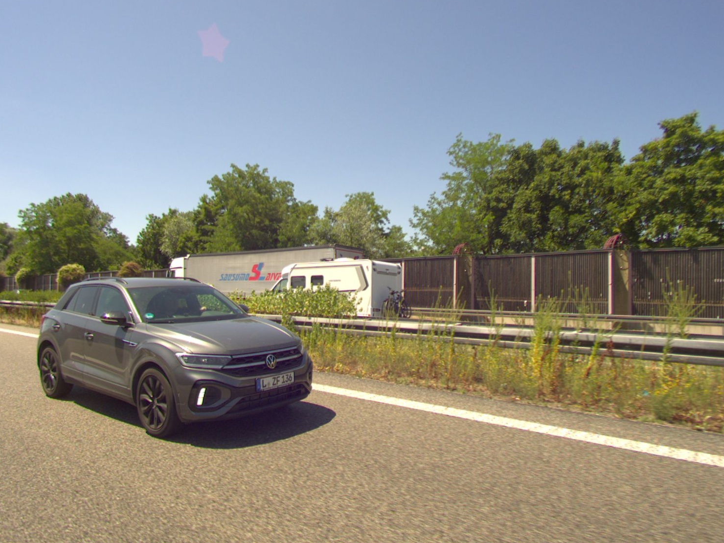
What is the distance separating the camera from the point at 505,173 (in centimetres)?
3077

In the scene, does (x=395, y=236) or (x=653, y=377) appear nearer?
(x=653, y=377)

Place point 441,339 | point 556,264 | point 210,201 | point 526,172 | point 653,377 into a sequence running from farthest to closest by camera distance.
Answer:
point 210,201, point 526,172, point 556,264, point 441,339, point 653,377

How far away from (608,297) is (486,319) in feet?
62.7

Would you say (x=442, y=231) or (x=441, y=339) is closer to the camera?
(x=441, y=339)

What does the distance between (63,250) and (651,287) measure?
255 ft

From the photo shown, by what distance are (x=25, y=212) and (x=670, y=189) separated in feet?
269

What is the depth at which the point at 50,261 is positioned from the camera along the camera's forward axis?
72504mm

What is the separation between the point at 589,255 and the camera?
25738 mm

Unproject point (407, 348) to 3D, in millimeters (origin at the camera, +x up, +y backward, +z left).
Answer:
(-1191, -7861, -712)

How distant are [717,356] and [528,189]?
24115 millimetres

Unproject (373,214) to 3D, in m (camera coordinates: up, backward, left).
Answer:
(5.49, -48.99, -1.09)

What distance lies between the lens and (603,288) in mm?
25119

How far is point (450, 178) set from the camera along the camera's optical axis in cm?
3404

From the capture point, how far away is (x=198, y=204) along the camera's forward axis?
51700mm

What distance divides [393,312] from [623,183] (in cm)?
2272

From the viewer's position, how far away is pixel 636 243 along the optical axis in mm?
26641

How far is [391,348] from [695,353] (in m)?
4.21

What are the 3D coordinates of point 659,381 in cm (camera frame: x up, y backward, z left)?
(-124, -598, -343)

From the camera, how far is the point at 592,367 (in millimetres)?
6506

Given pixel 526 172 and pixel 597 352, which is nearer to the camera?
pixel 597 352

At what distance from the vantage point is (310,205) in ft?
164

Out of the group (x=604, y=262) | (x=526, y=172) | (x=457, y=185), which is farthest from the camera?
(x=457, y=185)
